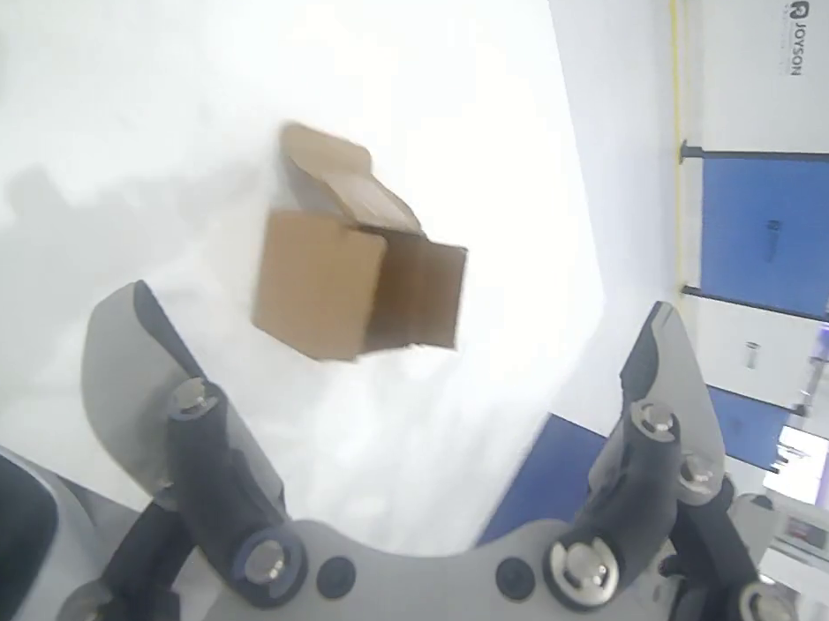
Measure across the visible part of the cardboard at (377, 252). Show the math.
Physical span ≈ 13.5 cm
Edges: (266, 235), (464, 266)
Span in pixels = √((464 − 266)² + (266 − 235)²) = 200 px
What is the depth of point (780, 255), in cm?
313.8
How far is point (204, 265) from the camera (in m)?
0.26
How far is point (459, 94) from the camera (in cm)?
39.7
